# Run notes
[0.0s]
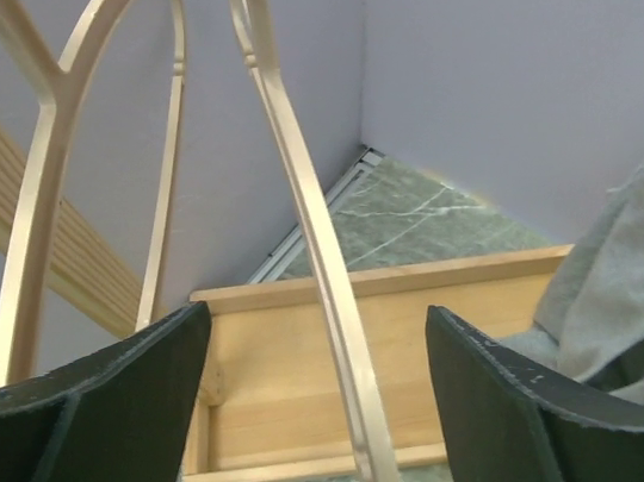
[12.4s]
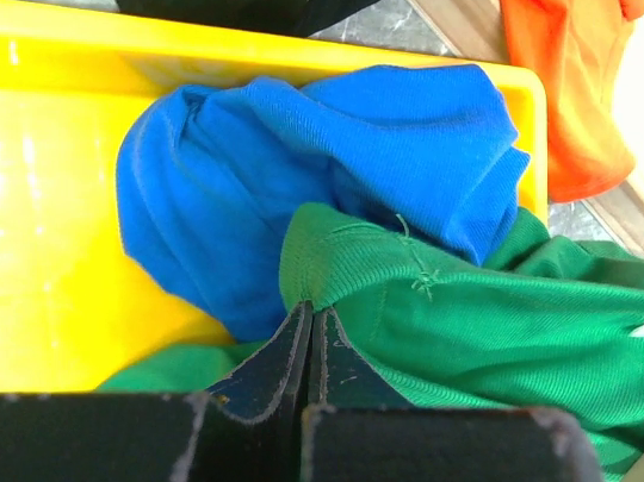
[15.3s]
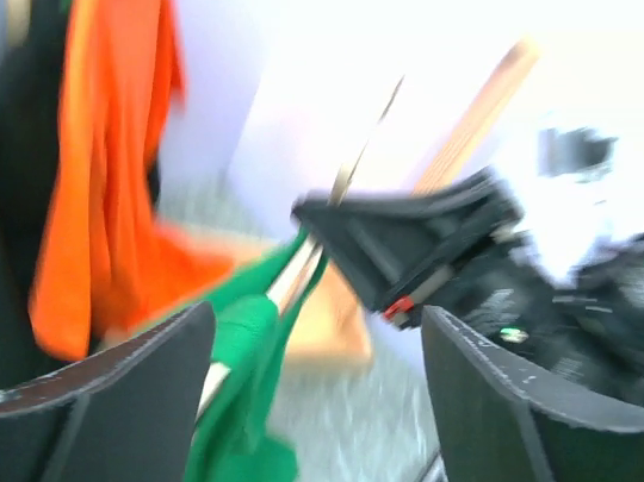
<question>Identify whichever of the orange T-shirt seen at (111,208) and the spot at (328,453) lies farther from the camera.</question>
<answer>spot at (328,453)</answer>
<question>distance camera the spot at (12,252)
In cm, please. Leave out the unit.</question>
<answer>36.6</answer>
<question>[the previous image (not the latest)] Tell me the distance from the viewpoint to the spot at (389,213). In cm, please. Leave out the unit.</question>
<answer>19.8</answer>
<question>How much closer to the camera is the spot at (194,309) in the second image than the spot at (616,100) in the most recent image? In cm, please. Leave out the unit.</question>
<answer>33.6</answer>
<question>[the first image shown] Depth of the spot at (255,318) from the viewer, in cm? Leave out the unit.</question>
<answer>63.1</answer>
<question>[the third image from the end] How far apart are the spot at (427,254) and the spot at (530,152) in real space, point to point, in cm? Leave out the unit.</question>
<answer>19.3</answer>
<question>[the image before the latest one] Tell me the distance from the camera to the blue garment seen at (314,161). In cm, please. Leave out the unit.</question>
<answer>21.0</answer>
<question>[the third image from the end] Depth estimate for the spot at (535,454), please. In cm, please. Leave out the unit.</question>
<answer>6.7</answer>
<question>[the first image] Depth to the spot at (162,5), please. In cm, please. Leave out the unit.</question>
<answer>36.6</answer>
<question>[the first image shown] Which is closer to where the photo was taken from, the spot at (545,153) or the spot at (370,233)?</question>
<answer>spot at (545,153)</answer>
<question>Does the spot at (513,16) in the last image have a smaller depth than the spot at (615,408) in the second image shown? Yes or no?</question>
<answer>no</answer>
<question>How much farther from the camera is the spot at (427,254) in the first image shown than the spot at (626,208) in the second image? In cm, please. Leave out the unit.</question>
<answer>29.4</answer>
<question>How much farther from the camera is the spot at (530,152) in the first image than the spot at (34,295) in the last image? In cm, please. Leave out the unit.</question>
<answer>20.8</answer>
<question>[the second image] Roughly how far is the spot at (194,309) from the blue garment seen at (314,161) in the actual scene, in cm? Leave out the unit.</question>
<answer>9.8</answer>
